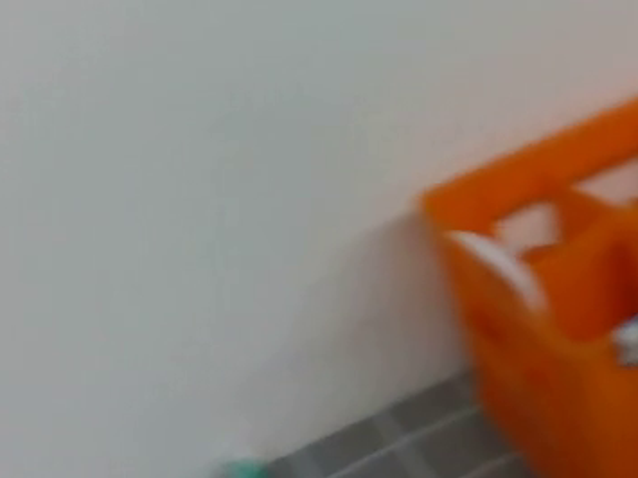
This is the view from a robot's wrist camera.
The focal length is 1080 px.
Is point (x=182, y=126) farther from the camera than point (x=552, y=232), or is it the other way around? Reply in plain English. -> Between point (x=552, y=232) and point (x=182, y=126), the one that lies farther from the camera is point (x=552, y=232).
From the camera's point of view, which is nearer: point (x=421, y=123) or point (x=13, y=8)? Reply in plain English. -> Of point (x=421, y=123) and point (x=13, y=8), nearest the camera position is point (x=13, y=8).
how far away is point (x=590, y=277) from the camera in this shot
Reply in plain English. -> Measured from the camera, point (x=590, y=277) is 21.4 inches away.
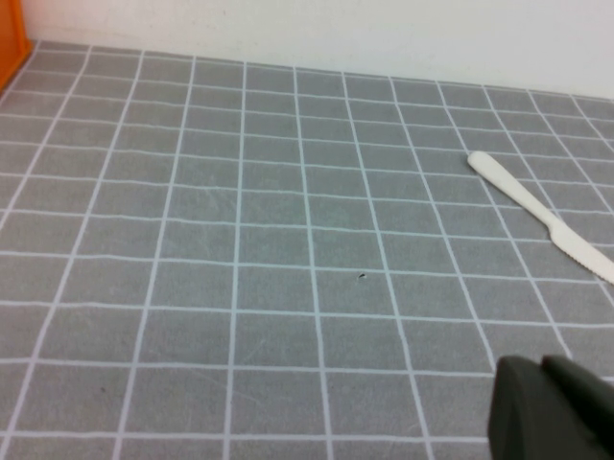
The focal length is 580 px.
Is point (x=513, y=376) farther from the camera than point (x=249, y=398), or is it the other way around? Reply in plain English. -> Between point (x=249, y=398) and point (x=513, y=376), the one that lies farther from the camera is point (x=249, y=398).
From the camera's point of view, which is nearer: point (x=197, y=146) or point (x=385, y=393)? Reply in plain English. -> Of point (x=197, y=146) and point (x=385, y=393), nearest the camera position is point (x=385, y=393).
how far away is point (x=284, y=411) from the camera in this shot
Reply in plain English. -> Measured from the camera, point (x=284, y=411) is 11.7 inches away.
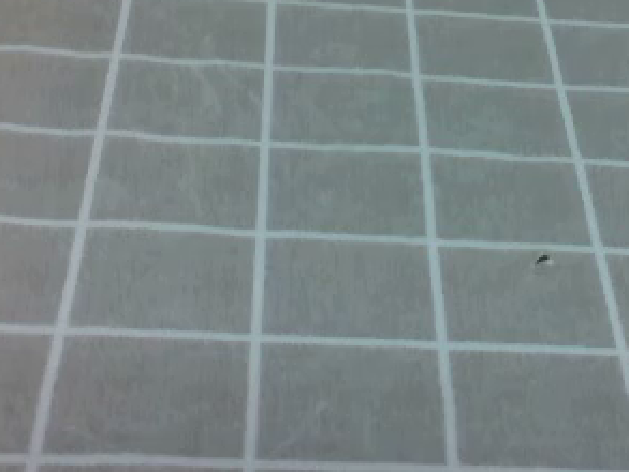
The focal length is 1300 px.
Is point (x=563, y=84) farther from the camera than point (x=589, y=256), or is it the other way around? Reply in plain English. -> Between point (x=589, y=256) and point (x=563, y=84), the one that lies farther from the camera is point (x=563, y=84).
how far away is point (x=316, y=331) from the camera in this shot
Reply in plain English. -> Measured from the camera, point (x=316, y=331) is 13.7 inches away.
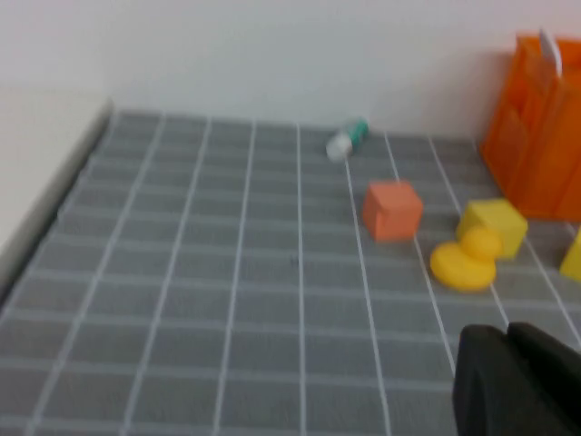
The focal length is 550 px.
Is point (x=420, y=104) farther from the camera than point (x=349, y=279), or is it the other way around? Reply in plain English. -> Between point (x=349, y=279) and point (x=420, y=104), the one that lies farther from the camera is point (x=420, y=104).
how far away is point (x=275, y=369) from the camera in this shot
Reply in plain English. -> Measured from the camera, point (x=275, y=369) is 13.9 inches away.
